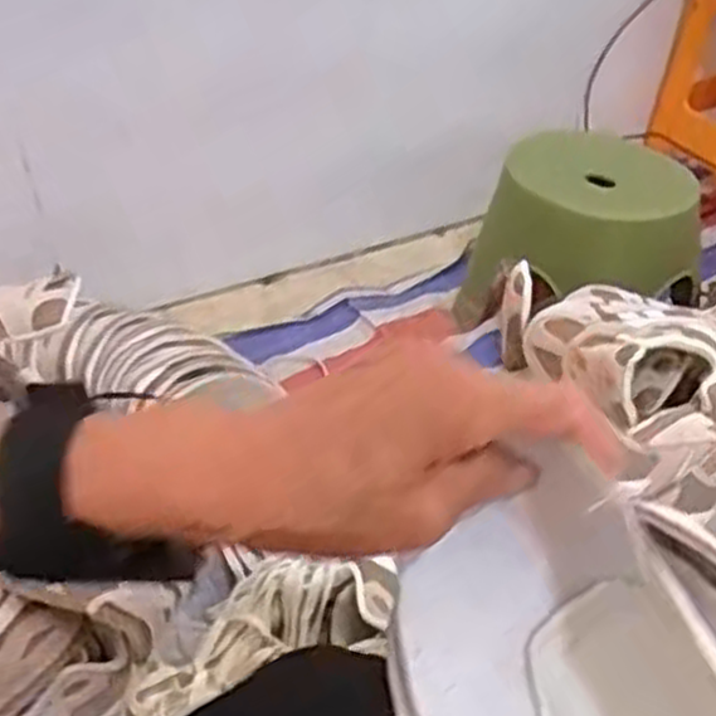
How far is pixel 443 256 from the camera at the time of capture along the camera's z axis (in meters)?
1.658

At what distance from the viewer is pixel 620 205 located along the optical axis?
4.199 ft

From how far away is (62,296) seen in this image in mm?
772

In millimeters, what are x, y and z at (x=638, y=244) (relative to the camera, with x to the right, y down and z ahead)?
(376, -152, 1277)

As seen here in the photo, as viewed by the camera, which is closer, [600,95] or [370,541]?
[370,541]

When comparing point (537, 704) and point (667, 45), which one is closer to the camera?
point (537, 704)

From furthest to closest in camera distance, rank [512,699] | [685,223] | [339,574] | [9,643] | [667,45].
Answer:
1. [667,45]
2. [685,223]
3. [339,574]
4. [9,643]
5. [512,699]

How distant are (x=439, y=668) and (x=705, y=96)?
1745 mm

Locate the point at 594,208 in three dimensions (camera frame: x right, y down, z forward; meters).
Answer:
(0.321, -0.203, 1.297)

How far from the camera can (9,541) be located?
0.311 metres

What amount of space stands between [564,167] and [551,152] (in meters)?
0.027

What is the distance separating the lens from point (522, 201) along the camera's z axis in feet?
4.346

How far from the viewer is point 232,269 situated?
83.23 inches

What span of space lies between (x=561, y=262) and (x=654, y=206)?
0.481 feet

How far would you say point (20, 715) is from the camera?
629 millimetres

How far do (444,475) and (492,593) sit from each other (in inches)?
2.29

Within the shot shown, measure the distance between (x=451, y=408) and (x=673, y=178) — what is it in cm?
104.7

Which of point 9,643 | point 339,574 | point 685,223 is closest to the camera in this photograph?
point 9,643

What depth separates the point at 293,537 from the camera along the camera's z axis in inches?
12.05

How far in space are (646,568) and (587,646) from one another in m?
0.070

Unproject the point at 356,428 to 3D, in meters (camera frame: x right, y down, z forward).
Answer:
(0.000, 0.023, 0.310)

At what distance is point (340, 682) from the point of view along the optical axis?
1.271ft

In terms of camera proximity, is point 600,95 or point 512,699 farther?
point 600,95
